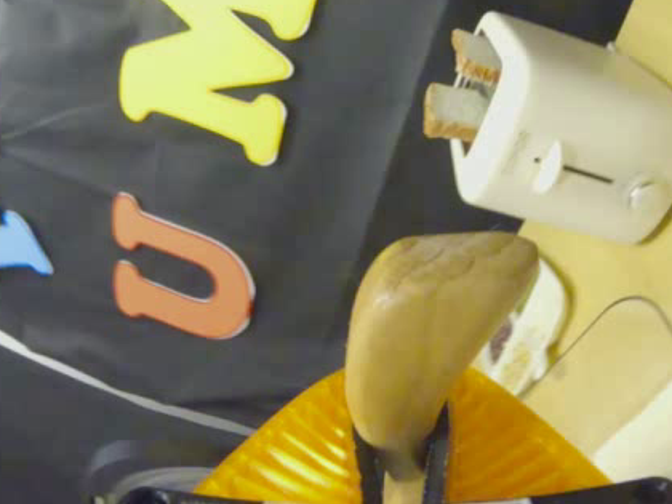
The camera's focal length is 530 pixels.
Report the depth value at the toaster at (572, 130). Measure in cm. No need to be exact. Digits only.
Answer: 30
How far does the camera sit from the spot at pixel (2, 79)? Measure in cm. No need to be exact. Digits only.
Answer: 75
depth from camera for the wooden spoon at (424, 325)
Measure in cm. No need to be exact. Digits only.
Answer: 10
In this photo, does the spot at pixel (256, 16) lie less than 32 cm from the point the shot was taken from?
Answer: no
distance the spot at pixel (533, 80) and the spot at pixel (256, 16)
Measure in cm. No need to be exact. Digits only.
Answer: 46
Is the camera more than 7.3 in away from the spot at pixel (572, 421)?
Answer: yes
